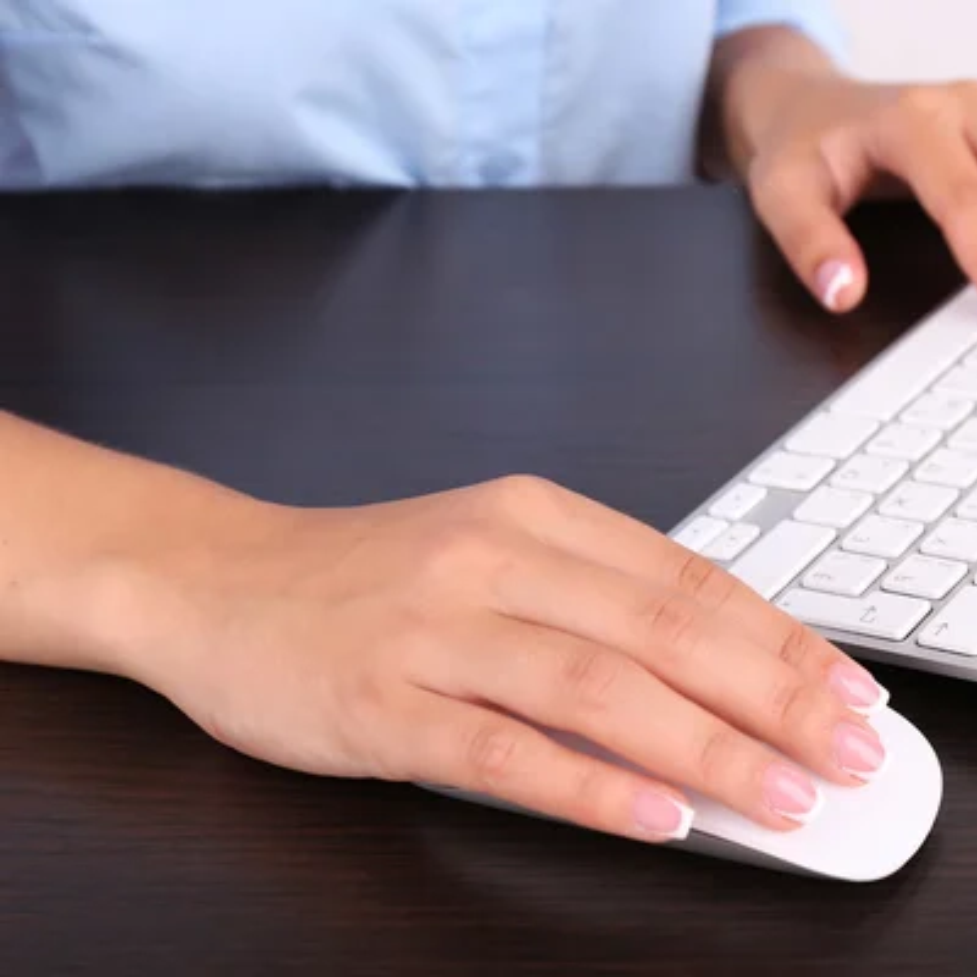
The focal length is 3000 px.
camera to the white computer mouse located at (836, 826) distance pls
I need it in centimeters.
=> 56.1 cm
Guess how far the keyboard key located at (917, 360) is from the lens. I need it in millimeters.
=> 752 mm
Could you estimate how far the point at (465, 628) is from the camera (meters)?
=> 0.587 m
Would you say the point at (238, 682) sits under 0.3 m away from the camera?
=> no
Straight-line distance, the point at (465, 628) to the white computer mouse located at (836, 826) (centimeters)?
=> 8.4 cm
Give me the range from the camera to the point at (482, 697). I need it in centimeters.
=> 58.3 cm
